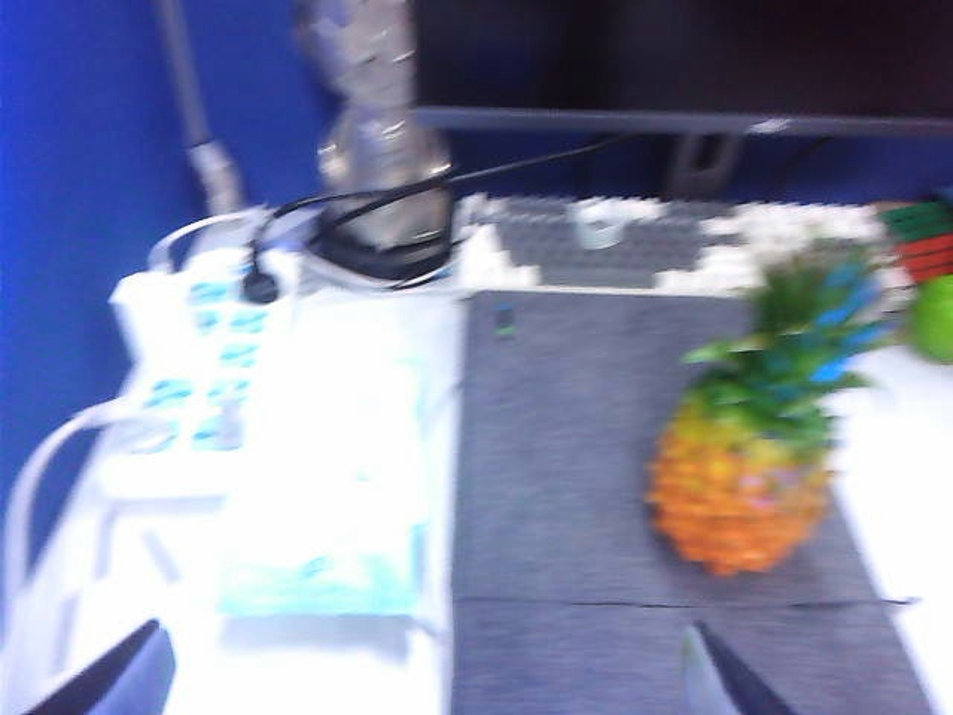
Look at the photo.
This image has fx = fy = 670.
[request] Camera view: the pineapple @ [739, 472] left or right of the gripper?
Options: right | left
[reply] right
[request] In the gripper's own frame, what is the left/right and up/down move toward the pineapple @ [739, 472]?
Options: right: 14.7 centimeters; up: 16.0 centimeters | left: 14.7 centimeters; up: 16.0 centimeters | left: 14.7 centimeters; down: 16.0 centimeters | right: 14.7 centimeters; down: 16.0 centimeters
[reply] right: 14.7 centimeters; down: 16.0 centimeters
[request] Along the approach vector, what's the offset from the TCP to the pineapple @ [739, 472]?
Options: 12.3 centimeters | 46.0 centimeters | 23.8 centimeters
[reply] 23.8 centimeters
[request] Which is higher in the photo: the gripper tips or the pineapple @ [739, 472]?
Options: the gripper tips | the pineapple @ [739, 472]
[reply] the pineapple @ [739, 472]
